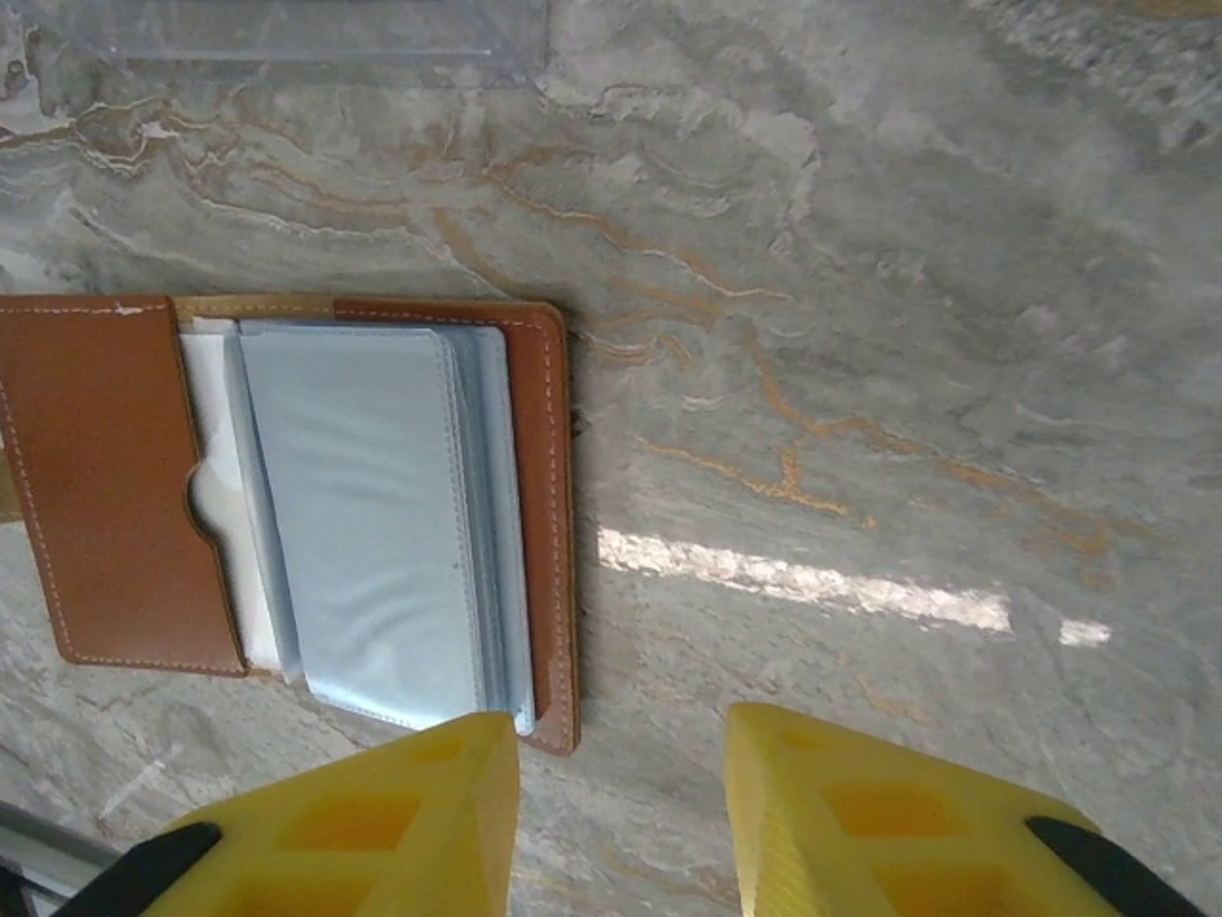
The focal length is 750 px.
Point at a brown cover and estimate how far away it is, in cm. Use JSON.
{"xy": [100, 438], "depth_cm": 19.1}
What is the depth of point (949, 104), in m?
0.113
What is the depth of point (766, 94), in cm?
12.2
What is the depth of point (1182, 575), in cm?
12.2
